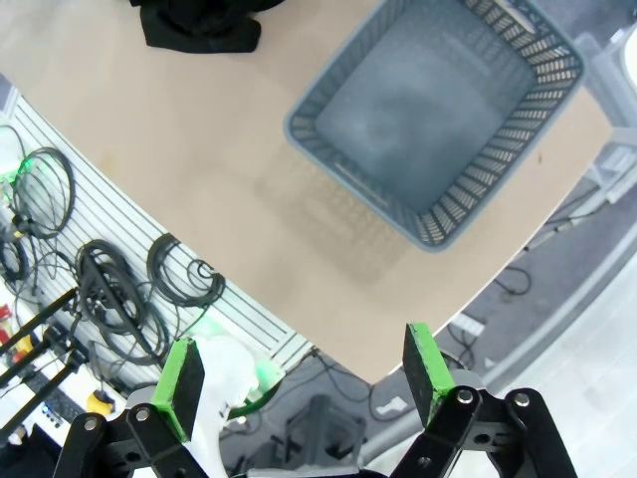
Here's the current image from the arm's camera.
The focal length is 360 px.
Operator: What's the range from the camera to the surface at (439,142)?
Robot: 45.7cm
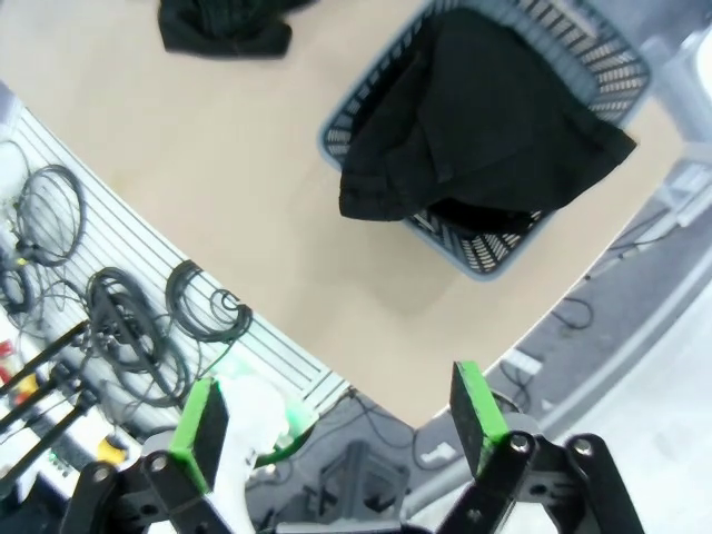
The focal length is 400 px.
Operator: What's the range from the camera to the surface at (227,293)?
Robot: 71.1cm
